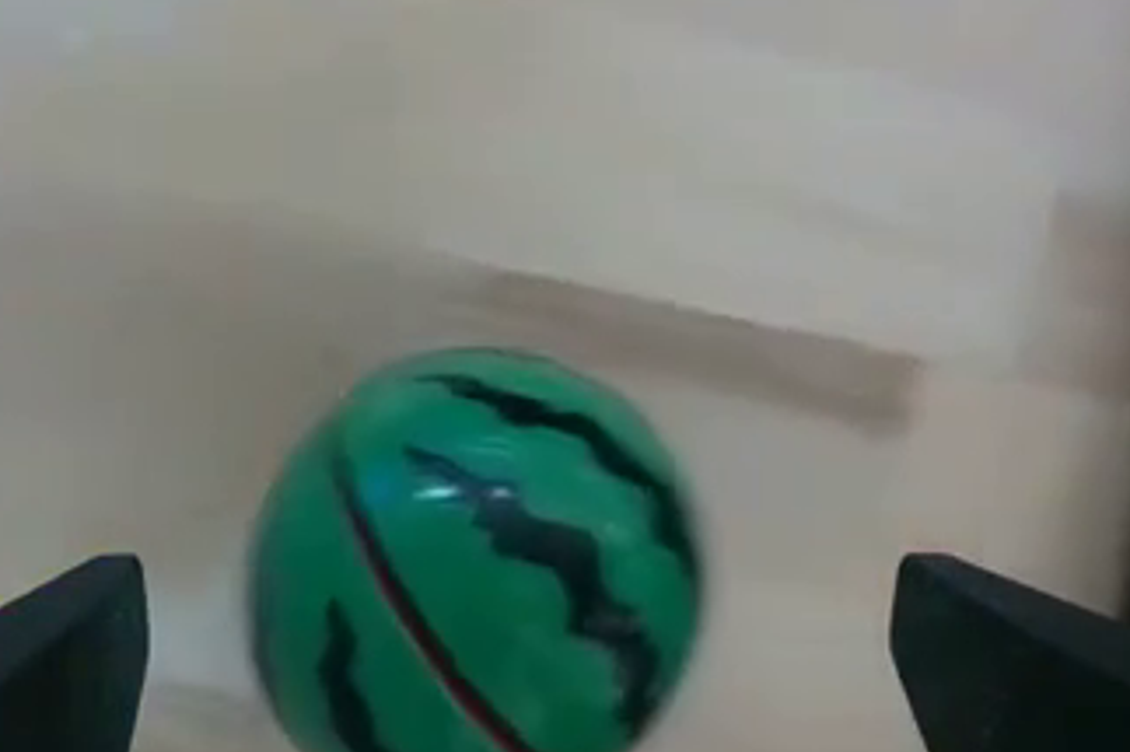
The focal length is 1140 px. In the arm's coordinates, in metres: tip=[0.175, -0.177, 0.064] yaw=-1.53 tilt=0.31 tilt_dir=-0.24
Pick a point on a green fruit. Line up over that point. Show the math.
Green fruit: pixel (477, 547)
Where the gripper would land: (529, 562)
Gap right in the picture ≈ -0.006 m
Gap up in the picture ≈ 0.001 m
Picture right, in the arm's axes = (cos(yaw), sin(yaw)) = (cos(-1.53), sin(-1.53)) = (0.041, -0.999)
Picture up, in the arm's axes = (-sin(yaw), cos(yaw)) = (0.999, 0.041)
Move = gap right * picture right + gap up * picture up = -0.006 * (0.041, -0.999) + 0.001 * (0.999, 0.041) = (0.001, 0.006) m
Target = tip + move = (0.175, -0.177) + (0.001, 0.006) = (0.176, -0.171) m
Distance to move = sqrt(0.001^2 + 0.006^2) = 0.006 m
Lined up already (within 0.02 m)? 0.006 < 0.02, so yes
